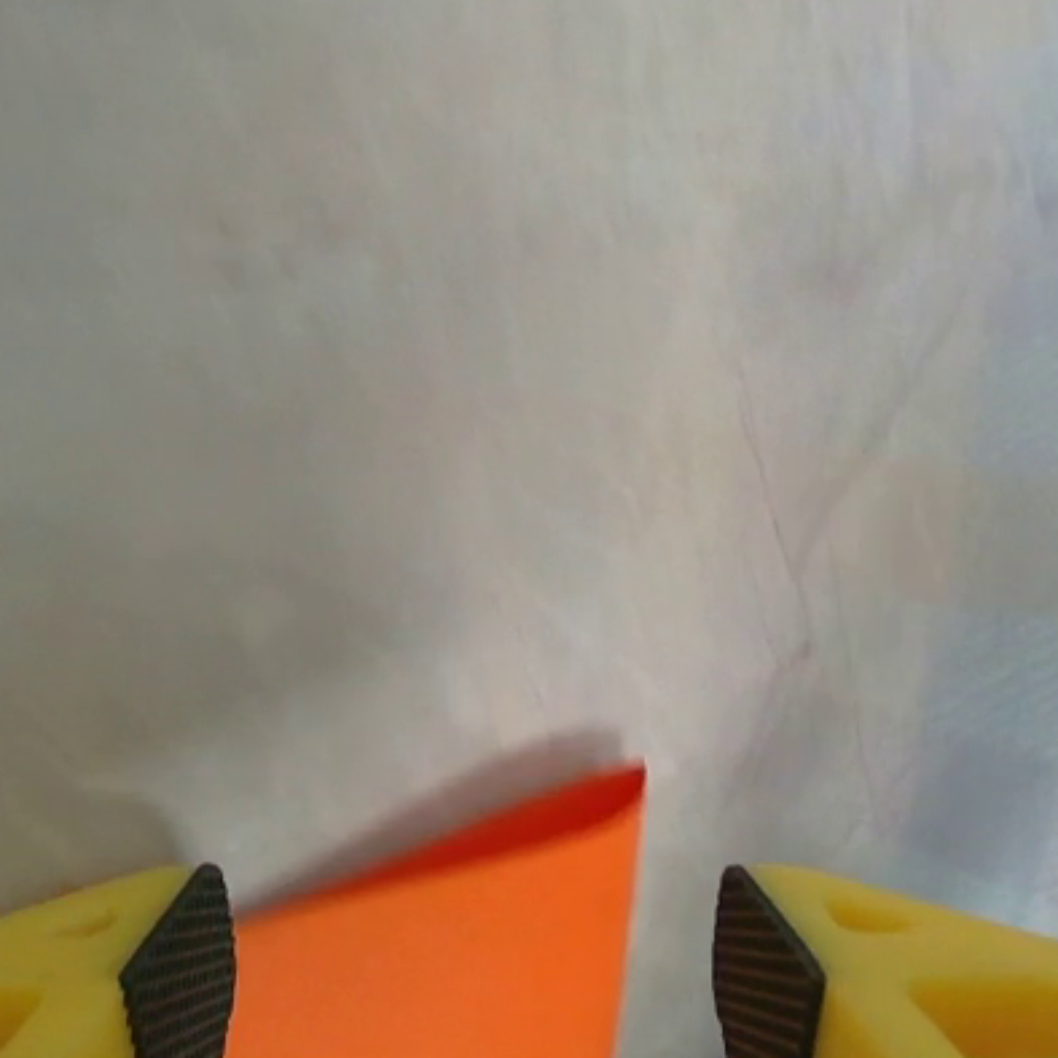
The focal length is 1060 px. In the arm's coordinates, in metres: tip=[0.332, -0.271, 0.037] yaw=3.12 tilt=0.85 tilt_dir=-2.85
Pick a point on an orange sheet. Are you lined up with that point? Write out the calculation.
Orange sheet: at (425, 1016)
Where the gripper would land if lowered vertically: (321, 842)
Gap right in the image ~ 0.013 m
Gap up in the image ~ -0.027 m
Image right, in the arm's axes = (cos(yaw), sin(yaw)) = (cos(3.12), sin(3.12)) = (-1.000, 0.022)
Image up, in the arm's axes = (-sin(yaw), cos(yaw)) = (-0.022, -1.000)
Move = gap right * image right + gap up * image up = 0.013 * (-1.000, 0.022) + (-0.027) * (-0.022, -1.000) = (-0.012, 0.027) m
Goal = tip + move = (0.332, -0.271) + (-0.012, 0.027) = (0.320, -0.244) m
Distance to move = sqrt((-0.012)**2 + 0.027**2) = 0.030 m
Lined up (within 0.02 m)? 0.030 >= 0.02, so no
